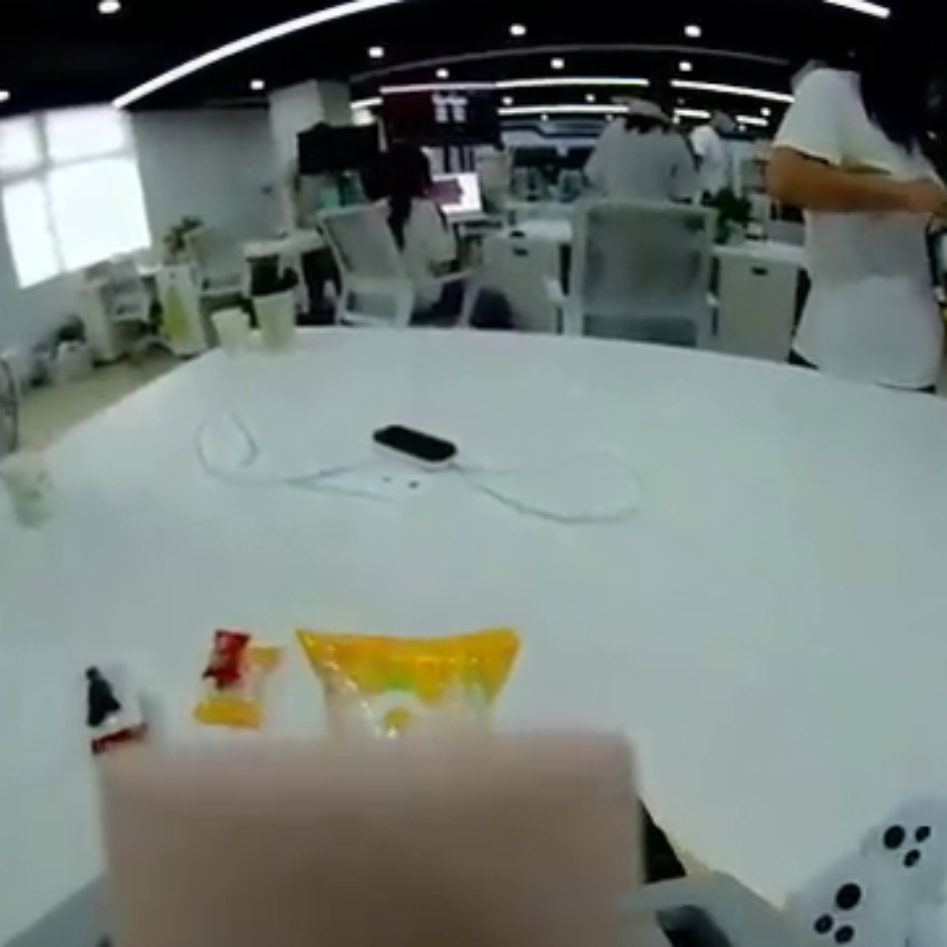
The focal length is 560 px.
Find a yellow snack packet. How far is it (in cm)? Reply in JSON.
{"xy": [389, 685], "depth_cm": 12.0}
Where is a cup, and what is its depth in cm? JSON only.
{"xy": [279, 310], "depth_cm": 105.5}
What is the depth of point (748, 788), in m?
0.261
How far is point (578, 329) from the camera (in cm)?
166.0
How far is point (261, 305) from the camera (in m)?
1.048
